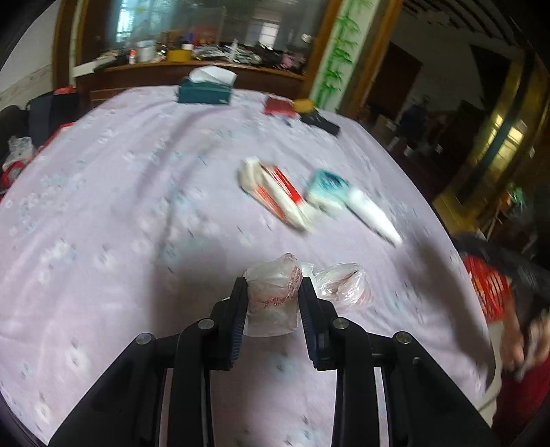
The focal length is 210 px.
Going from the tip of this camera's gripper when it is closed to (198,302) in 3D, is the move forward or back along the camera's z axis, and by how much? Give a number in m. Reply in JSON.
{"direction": "forward", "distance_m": 0.031}

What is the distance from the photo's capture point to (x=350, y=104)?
2.817ft

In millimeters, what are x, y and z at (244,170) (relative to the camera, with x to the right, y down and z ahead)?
(-35, -71, 251)

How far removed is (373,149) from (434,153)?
2.973 m

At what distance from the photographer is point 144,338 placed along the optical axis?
62 mm

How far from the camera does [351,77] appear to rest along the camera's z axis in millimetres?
820

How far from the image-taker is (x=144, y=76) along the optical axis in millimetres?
607

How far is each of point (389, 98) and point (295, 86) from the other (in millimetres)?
4315

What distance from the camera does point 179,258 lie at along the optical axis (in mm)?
184

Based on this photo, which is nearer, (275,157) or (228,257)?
(228,257)

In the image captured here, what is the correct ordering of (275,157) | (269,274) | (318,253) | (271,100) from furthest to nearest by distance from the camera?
(271,100) → (275,157) → (318,253) → (269,274)

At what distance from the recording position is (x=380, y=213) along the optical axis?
0.873 ft

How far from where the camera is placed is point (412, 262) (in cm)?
25.5

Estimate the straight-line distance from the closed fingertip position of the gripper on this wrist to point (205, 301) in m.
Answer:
0.071

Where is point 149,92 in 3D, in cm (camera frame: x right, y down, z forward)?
(-40.0, -43.9, 48.9)

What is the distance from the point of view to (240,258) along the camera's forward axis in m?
0.202

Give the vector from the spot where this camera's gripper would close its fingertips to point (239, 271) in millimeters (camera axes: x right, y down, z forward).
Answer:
(-32, 5, 61)

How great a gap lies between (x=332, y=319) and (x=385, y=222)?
230 mm

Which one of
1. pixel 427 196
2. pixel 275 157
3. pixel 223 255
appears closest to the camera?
pixel 223 255

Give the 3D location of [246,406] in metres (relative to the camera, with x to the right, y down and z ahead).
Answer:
(-0.020, 0.129, 0.113)

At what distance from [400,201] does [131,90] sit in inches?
34.72

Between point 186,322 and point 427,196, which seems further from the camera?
point 427,196

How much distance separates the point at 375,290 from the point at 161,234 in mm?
237

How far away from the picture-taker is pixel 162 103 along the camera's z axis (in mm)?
431

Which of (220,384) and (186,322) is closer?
(220,384)

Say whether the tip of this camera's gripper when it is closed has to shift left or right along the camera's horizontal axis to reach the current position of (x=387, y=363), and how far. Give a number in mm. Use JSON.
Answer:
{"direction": "right", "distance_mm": 41}

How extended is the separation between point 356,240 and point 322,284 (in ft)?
0.493
